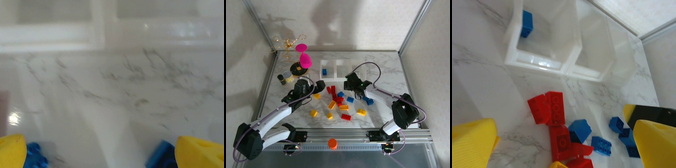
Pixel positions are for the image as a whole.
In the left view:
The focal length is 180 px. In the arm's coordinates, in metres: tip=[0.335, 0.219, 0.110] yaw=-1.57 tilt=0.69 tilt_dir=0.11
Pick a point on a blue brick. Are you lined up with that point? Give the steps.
Blue brick: at (163, 164)
Going straight down, the gripper lands at: (109, 133)
Offset right in the picture: about 0.049 m
Offset up in the picture: about -0.025 m
Picture right, in the arm's axes = (cos(yaw), sin(yaw)) = (cos(-1.57), sin(-1.57)) = (0.001, -1.000)
Picture up, in the arm's axes = (-sin(yaw), cos(yaw)) = (1.000, 0.001)
Move = offset right * picture right + offset up * picture up = 0.049 * (0.001, -1.000) + (-0.025) * (1.000, 0.001) = (-0.025, -0.049) m
Target = tip + move = (0.335, 0.219) + (-0.025, -0.049) = (0.310, 0.170) m
Length of the move = sqrt((-0.025)^2 + (-0.049)^2) = 0.055 m
Lined up (within 0.02 m)? 0.055 >= 0.02, so no
